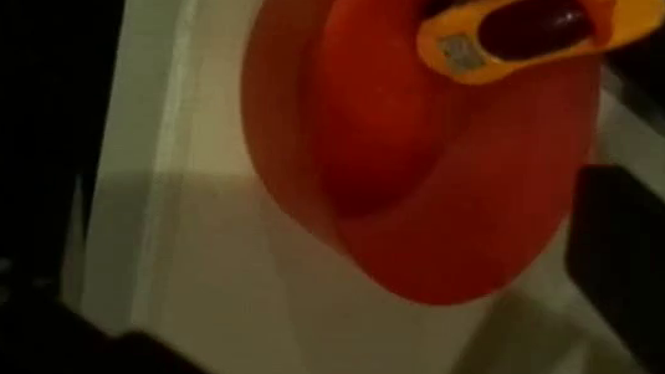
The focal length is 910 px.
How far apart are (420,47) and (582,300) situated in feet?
0.47

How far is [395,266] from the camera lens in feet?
0.91

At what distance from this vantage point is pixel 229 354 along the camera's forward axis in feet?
0.93

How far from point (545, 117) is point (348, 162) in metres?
0.06

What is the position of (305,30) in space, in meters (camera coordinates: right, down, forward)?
(-0.007, -0.042, 0.245)

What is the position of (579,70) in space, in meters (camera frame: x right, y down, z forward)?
(0.075, -0.037, 0.299)

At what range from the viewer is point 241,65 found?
266 millimetres

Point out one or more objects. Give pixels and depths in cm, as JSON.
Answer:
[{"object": "red bowl", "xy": [428, 196], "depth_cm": 31.3}]

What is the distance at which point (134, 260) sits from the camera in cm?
26.2

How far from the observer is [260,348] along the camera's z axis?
0.956 feet

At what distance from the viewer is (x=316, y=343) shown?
0.31 meters

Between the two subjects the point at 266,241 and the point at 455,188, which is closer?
the point at 266,241

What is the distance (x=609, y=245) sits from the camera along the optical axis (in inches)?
6.33

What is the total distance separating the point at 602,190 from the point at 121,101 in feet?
0.52

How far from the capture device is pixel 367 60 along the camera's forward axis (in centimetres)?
29.6

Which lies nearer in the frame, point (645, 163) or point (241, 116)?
point (241, 116)

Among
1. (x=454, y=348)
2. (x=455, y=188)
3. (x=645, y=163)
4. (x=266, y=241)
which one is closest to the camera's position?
(x=266, y=241)
